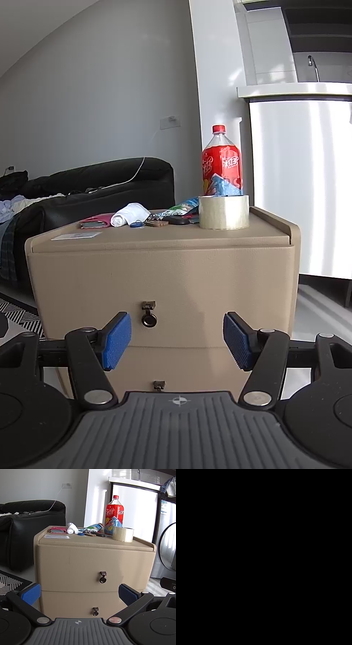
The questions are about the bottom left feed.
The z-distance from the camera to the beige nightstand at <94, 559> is 0.375 meters.
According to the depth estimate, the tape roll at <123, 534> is 0.470 meters from the camera.
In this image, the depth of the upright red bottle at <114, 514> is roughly 0.581 meters.
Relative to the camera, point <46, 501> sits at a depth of 1.509 meters.
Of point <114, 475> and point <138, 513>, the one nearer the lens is point <138, 513>.
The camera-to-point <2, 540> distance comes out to 0.847 meters.
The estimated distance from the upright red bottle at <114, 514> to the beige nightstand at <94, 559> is 0.319 meters.
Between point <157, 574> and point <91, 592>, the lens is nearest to point <91, 592>.
